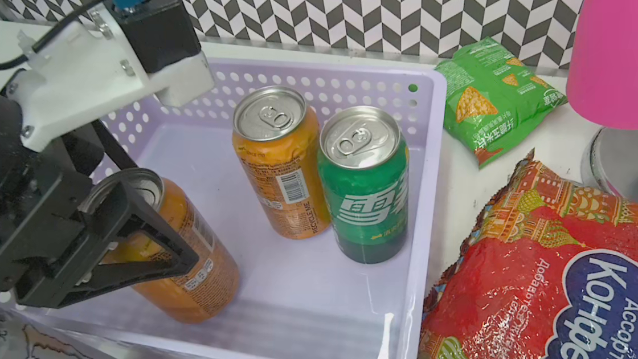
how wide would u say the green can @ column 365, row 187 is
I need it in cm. approx. 6.2 cm
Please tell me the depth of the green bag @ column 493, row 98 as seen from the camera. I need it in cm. approx. 39.2 cm
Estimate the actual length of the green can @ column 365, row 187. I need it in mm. approx. 122 mm
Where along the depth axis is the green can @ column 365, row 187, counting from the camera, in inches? approx. 10.0 in
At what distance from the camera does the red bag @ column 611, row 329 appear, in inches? approx. 9.8 in
